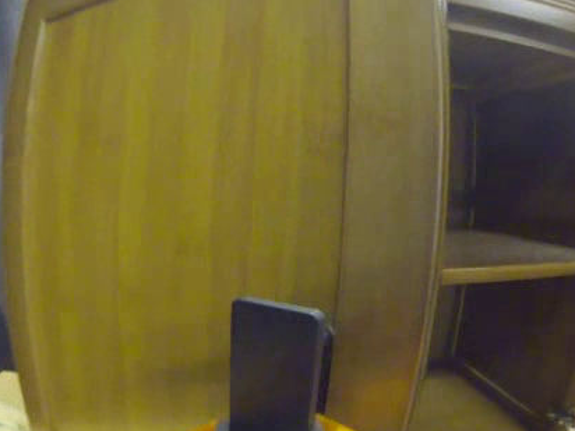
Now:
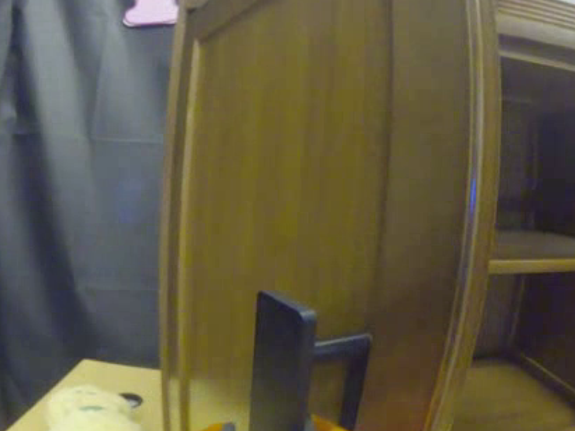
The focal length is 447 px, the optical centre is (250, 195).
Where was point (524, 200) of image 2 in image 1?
[464, 197]
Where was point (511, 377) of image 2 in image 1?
[456, 390]
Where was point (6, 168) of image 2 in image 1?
out of view
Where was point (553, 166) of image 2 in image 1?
[492, 158]
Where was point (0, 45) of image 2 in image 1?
out of view
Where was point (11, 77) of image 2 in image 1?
out of view
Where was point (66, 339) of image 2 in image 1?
out of view
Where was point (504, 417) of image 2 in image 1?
out of view
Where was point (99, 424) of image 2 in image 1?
out of view
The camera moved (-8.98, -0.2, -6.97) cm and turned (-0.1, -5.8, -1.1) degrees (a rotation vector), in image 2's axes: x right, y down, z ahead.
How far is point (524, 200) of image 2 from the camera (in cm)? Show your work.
Match in image 1: (464, 197)
Lens distortion: too large to triangulate
Estimated depth ≈ 73.2 cm
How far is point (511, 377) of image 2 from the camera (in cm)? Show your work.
Match in image 1: (456, 390)
Lens distortion: too large to triangulate
Estimated depth ≈ 63.8 cm
